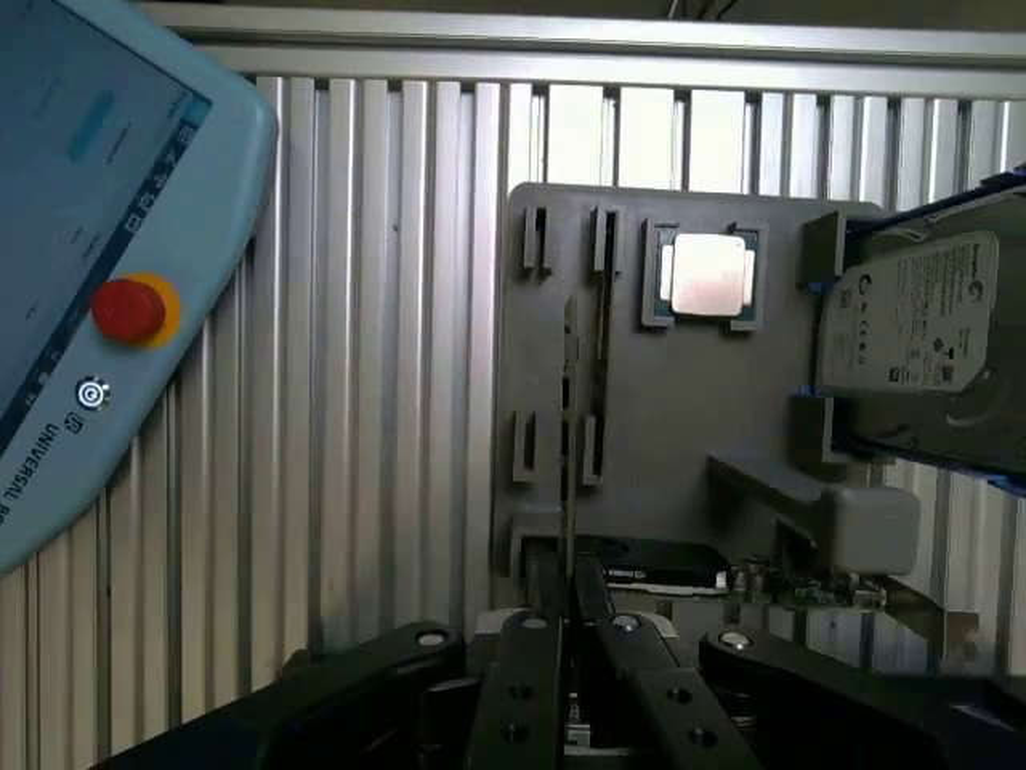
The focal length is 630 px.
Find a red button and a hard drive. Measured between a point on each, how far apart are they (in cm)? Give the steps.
Red button: pixel (129, 308), depth ≈ 29.3 cm
Hard drive: pixel (906, 321), depth ≈ 26.9 cm
Offset in the image plane ≈ 34.9 cm
Depth offset = 29.3 - 26.9 = 2.4 cm
Straight-line distance = √(offset in the image plane² + depth offset²) = √(34.9² + 2.4²) = 35.0 cm
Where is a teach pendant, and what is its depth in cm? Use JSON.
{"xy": [80, 193], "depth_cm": 31.0}
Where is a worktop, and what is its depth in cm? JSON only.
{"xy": [401, 321], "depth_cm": 35.1}
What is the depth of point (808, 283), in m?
0.338
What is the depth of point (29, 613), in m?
0.351
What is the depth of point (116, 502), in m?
0.350
